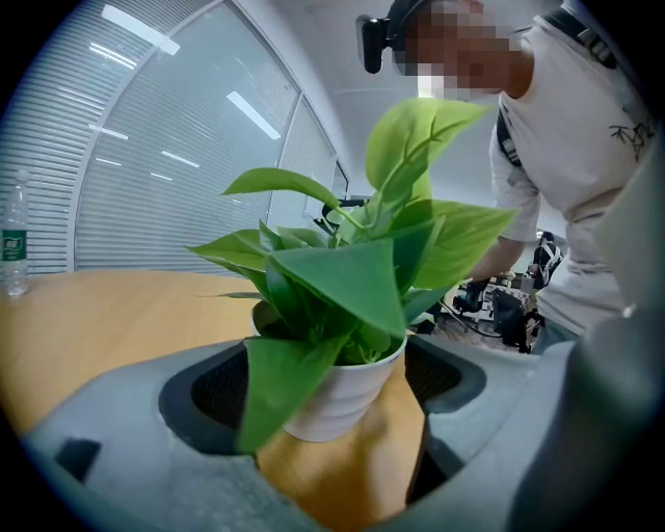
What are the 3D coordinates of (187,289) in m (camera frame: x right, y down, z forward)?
(-0.372, 0.069, 0.312)

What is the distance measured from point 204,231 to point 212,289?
54.5 centimetres

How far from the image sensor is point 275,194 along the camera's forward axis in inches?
45.97

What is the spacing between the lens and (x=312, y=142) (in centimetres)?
150.3

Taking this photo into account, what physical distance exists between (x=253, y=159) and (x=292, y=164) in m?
0.475

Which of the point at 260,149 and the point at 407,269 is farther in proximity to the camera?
the point at 260,149

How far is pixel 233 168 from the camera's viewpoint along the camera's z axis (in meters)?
0.765

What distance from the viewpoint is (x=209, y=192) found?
67.0 centimetres

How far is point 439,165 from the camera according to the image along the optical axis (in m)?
2.408

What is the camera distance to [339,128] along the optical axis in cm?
211.1

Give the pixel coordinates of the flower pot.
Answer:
(338, 400)

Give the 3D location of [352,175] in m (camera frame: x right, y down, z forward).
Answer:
(0.428, -1.956, 3.230)

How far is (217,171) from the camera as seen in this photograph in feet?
2.226

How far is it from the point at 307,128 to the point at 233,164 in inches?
42.26

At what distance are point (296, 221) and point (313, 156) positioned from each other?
817 mm

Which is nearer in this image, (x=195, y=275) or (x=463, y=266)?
(x=463, y=266)

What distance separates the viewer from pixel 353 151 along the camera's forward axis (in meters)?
3.028

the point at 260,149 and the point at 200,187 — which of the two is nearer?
the point at 200,187
